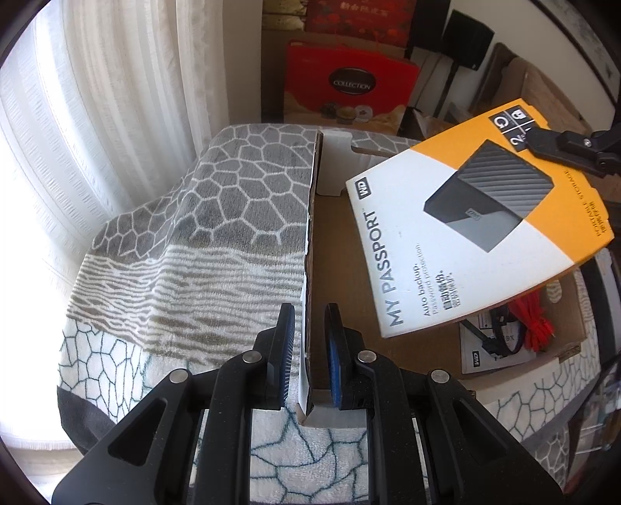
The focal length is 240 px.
measured depth of the WD leaflet @ 470,343	141 mm
measured depth of the open cardboard box @ 338,249	178 mm
measured depth of the red gift box @ 349,86	478 mm
measured depth of the spot at pixel 124,326	179 mm
measured depth of the spot at pixel 267,307	158 mm
